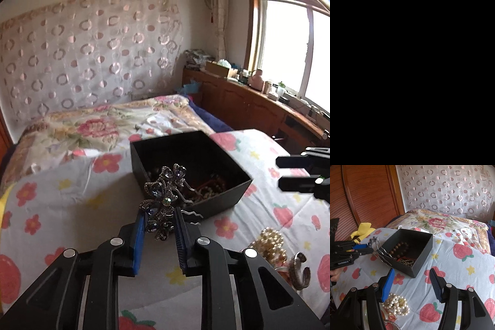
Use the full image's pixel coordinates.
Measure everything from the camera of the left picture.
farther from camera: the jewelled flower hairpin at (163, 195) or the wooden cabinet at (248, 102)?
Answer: wooden cabinet
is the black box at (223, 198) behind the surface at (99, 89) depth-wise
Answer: No.
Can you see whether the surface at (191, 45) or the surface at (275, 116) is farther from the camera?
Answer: surface at (191, 45)
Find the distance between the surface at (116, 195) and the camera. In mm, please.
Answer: 218
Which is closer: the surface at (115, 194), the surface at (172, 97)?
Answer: surface at (115, 194)
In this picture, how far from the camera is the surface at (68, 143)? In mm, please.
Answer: 754
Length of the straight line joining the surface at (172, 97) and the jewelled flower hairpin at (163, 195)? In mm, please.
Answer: 1356
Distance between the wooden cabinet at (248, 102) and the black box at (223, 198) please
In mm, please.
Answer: 1469
